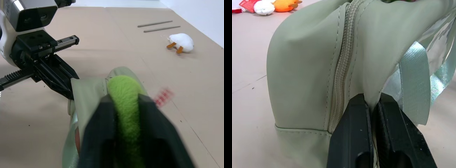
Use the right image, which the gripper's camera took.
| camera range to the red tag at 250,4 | 0.591 m |
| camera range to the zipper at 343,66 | 0.101 m |
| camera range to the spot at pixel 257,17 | 0.559 m |
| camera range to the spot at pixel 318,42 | 0.101 m |
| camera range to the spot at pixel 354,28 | 0.095 m |
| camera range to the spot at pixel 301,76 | 0.111 m |
